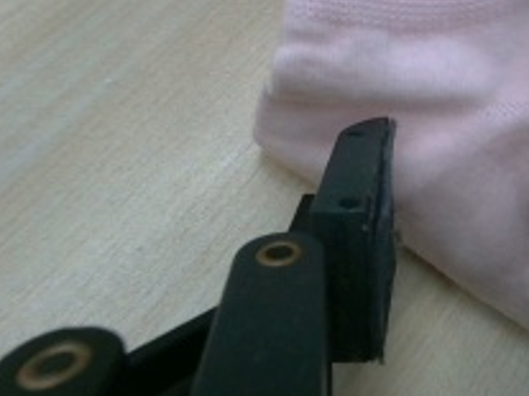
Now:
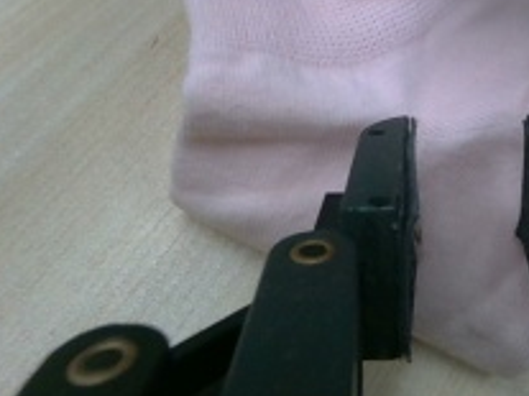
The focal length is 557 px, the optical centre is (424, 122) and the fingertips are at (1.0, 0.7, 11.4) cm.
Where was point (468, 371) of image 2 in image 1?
[517, 331]
